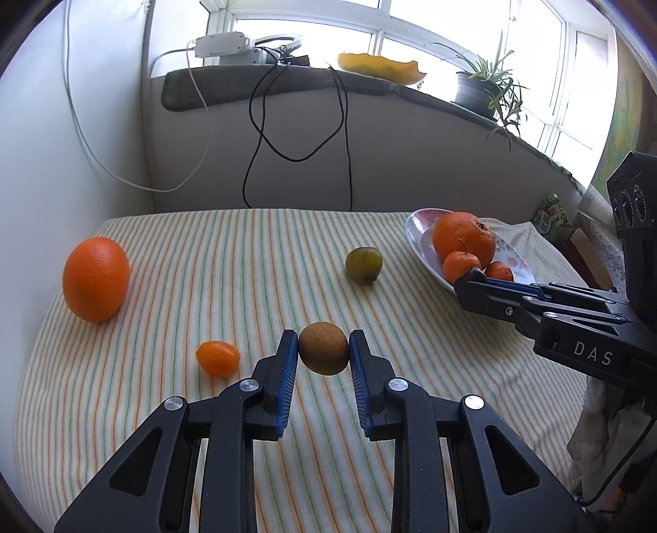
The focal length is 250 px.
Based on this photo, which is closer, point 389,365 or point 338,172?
point 389,365

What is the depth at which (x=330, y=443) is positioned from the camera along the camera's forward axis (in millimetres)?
123

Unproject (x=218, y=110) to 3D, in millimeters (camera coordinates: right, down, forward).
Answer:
(-181, -280, 344)

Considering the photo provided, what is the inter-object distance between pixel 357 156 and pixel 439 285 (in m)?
0.336

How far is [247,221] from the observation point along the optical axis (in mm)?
275

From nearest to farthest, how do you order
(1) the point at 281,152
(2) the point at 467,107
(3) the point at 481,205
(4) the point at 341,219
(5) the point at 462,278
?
(5) the point at 462,278
(4) the point at 341,219
(1) the point at 281,152
(2) the point at 467,107
(3) the point at 481,205

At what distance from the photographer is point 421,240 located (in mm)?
264

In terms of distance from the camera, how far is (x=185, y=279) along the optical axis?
7.86 inches

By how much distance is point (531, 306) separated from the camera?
3.53 inches

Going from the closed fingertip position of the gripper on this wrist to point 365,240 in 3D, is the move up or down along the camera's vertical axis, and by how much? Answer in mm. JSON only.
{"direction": "up", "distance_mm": 70}

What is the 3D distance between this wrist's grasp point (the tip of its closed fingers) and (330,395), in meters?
0.047

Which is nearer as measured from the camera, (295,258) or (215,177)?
(295,258)

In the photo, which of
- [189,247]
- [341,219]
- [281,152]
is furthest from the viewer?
[281,152]

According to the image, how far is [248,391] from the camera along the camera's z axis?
2.90 inches

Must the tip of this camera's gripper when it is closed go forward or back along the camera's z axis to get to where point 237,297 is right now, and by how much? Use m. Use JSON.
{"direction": "forward", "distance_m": 0.066}

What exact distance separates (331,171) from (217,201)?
0.235m

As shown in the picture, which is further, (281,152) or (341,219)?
(281,152)

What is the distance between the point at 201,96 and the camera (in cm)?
31.4

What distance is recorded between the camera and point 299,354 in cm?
11.5

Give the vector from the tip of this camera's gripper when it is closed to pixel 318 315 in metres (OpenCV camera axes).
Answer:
(-0.004, -0.001, 0.064)

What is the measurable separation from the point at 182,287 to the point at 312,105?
371 mm

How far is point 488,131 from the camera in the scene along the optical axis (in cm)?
45.5

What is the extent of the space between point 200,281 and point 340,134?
37.6 centimetres

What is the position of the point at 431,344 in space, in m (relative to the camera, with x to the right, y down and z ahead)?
(0.088, 0.059, 0.187)

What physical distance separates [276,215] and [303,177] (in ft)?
0.726

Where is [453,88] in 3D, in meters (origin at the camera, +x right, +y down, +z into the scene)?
(0.376, -0.534, 0.514)

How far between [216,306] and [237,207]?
346 mm
